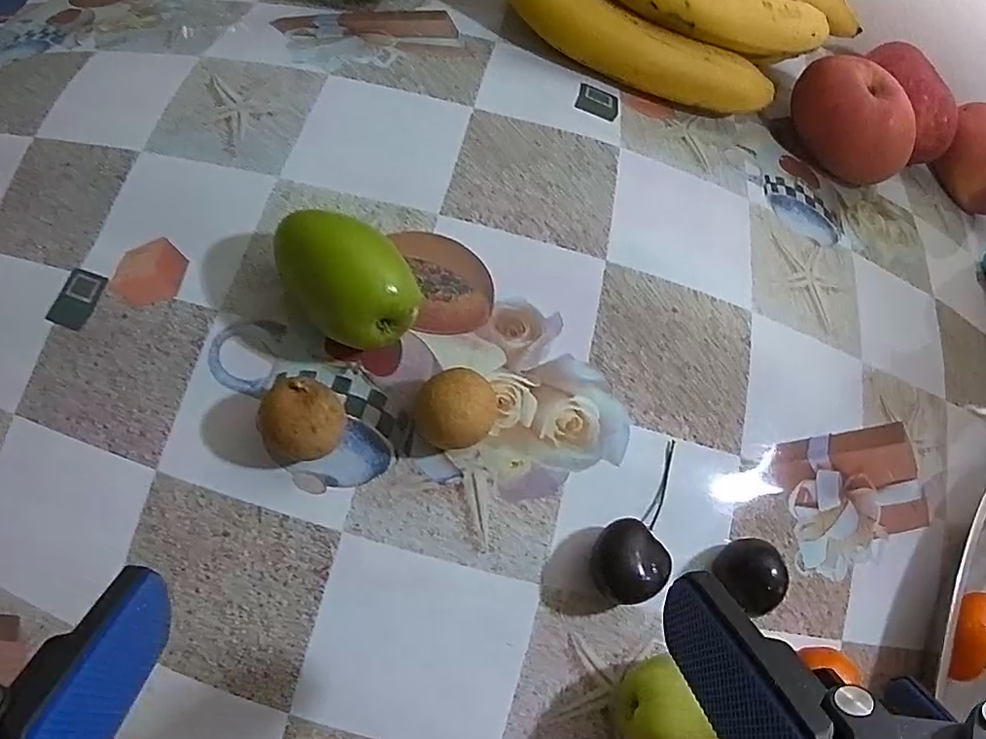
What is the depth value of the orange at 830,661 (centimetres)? 15.2 cm
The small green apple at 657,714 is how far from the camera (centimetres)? 14.1 cm
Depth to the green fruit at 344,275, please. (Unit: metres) 0.178 m
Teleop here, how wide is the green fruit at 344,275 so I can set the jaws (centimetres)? 3.5 cm
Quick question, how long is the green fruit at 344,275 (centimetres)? 5.4 cm
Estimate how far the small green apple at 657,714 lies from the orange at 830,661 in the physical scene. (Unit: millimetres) 74 mm
